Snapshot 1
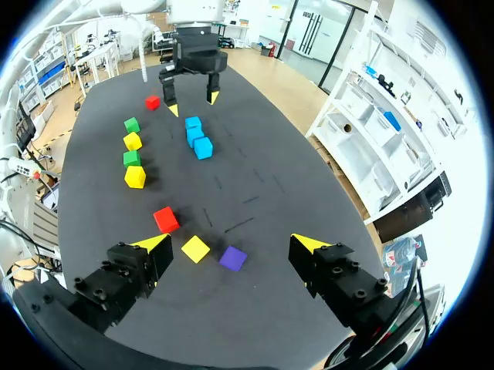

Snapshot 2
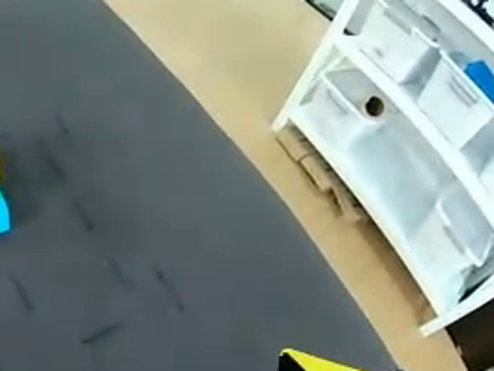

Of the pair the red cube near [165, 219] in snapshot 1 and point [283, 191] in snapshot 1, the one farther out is point [283, 191] in snapshot 1.
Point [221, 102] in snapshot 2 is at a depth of 1760 mm.
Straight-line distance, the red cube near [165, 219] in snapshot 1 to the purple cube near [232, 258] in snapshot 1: 114 mm.
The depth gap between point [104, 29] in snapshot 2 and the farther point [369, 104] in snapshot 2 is 837 mm.
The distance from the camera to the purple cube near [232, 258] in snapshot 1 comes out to 213 mm.
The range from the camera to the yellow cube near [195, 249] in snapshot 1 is 212 mm.
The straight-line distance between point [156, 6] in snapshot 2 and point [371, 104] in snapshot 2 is 1397 mm.
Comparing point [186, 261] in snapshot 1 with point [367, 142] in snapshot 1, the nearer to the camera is point [186, 261] in snapshot 1.
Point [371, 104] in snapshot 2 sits 1381 mm from the camera.
